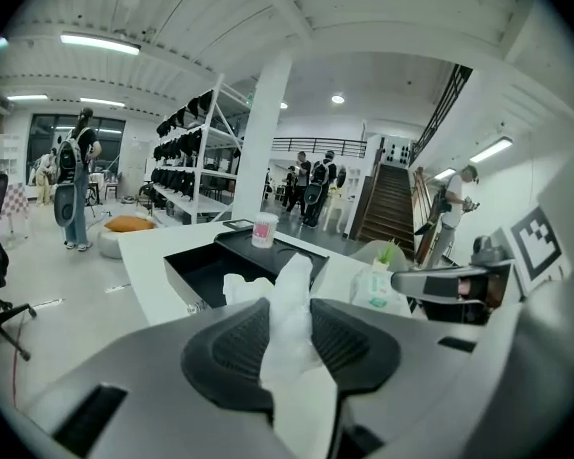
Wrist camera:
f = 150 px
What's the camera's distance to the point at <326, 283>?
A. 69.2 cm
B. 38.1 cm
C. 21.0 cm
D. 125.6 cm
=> B
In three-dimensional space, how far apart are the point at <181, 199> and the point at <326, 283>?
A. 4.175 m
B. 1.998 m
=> B
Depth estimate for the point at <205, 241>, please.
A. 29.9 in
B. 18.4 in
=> B
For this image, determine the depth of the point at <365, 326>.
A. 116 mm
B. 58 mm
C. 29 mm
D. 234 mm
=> B
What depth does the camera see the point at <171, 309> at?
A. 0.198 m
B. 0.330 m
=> A
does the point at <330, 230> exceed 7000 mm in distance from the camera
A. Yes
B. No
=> B
